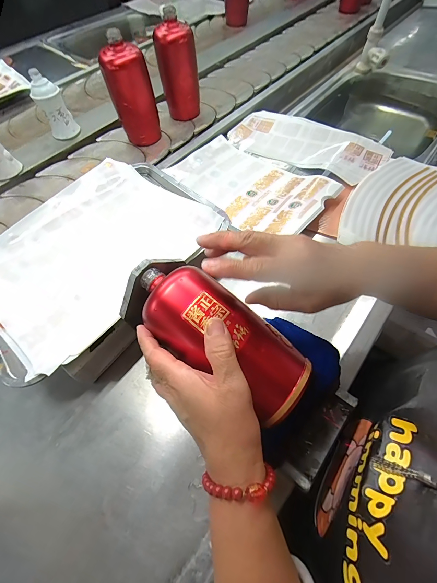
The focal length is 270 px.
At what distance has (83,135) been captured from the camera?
24.90 inches

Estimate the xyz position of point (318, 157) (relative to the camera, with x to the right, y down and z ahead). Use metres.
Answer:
(0.204, -0.273, 0.520)

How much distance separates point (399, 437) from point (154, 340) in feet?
0.719

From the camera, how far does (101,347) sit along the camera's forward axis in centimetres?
37.1

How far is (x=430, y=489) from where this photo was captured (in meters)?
0.181

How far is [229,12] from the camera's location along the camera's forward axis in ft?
3.118

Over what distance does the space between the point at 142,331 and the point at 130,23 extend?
1.532 m

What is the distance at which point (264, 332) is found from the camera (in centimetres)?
25.0

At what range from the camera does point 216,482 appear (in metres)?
0.205

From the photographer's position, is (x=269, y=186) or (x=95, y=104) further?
(x=95, y=104)

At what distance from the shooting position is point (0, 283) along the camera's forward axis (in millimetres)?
390

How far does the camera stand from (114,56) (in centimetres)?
45.9

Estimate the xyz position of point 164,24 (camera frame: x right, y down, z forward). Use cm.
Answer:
(-10.9, -54.1, 51.0)

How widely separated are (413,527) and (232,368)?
143 millimetres

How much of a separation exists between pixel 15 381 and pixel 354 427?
395mm

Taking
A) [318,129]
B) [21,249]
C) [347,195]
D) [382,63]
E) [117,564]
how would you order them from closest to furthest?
[117,564] < [21,249] < [347,195] < [318,129] < [382,63]

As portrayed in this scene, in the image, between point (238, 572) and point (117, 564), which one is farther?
point (117, 564)

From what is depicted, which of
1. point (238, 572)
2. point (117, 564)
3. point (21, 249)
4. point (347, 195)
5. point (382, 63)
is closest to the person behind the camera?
point (238, 572)

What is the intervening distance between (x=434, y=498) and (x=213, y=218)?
0.364m

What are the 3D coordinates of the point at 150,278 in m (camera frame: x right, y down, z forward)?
(-0.073, -0.015, 0.289)

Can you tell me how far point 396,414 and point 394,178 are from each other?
1.398 ft

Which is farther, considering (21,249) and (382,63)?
(382,63)

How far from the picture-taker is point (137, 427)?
33.0 cm
